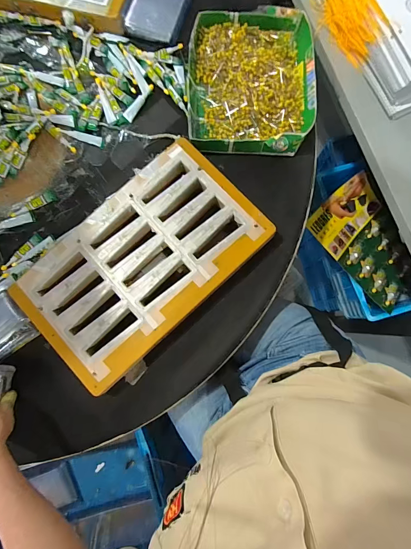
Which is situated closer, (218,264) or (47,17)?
(218,264)

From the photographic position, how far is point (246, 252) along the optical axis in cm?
47.8

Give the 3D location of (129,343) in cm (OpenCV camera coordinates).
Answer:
(-11.8, 10.7, 45.5)

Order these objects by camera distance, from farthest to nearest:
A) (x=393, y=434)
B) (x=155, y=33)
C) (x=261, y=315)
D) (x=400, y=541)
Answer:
(x=155, y=33) > (x=261, y=315) > (x=393, y=434) > (x=400, y=541)

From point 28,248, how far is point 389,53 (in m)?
0.678

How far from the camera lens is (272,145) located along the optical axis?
51.6 cm

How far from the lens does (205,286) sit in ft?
1.539

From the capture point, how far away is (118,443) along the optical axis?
723 millimetres

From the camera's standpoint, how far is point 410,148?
1.751 ft

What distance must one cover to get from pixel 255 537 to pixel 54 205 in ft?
1.816

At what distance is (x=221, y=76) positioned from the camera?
0.566m

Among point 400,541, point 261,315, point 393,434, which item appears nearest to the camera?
point 400,541

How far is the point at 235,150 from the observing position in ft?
1.755

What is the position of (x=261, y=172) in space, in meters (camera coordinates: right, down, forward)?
(0.097, -0.177, 0.531)

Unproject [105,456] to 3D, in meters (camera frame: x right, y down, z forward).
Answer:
(-0.249, 0.453, 0.716)

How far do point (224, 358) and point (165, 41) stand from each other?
1.976 feet

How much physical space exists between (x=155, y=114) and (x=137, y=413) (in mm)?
532

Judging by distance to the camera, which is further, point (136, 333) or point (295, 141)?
point (295, 141)

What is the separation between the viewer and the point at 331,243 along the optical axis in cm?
67.4

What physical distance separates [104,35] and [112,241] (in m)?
0.423

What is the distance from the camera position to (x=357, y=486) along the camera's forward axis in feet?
0.580

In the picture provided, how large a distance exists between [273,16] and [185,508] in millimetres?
741

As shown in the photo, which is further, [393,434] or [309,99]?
[309,99]
